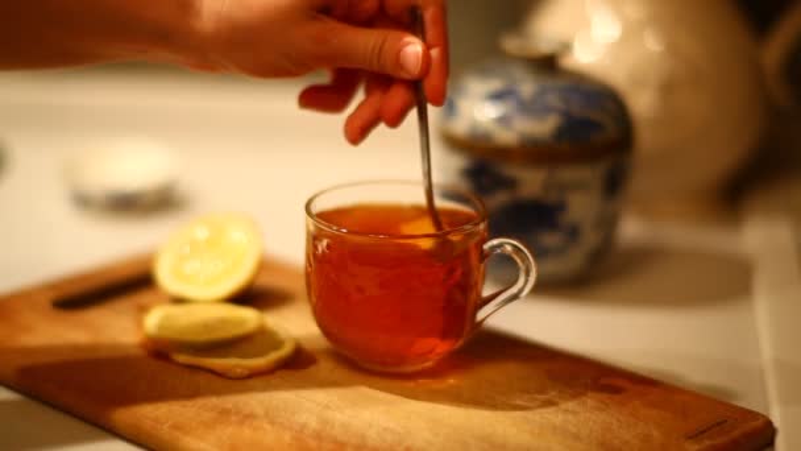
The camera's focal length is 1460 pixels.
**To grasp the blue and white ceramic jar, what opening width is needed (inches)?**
4.2

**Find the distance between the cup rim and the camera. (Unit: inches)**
25.9

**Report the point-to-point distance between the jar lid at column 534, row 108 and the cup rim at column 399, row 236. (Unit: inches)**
6.7

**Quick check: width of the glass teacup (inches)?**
4.1

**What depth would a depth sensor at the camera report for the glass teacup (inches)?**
26.0

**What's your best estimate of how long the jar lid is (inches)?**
4.0

